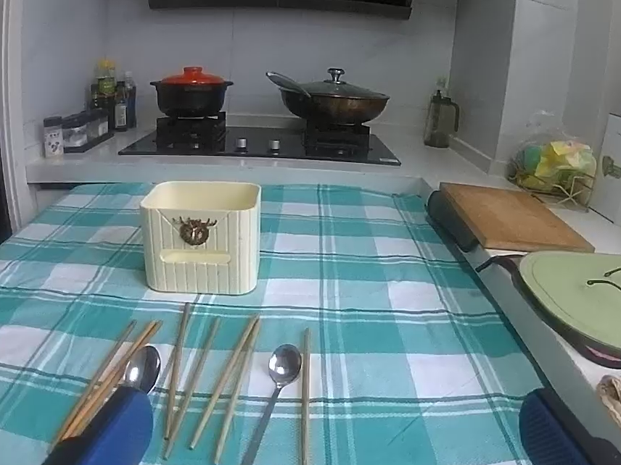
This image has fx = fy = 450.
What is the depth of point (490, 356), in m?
0.517
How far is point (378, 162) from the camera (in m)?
1.121
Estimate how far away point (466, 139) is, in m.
1.326
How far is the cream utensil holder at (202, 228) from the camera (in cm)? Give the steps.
Real span ≈ 15.8 cm
Opposite edges: (142, 237), (259, 238)
Span in the image = √((259 - 142)² + (238 - 237)²) = 117 px
Distance from the camera = focal length · real span / span in the image = 450 · 15.8 / 117 = 60.8 cm
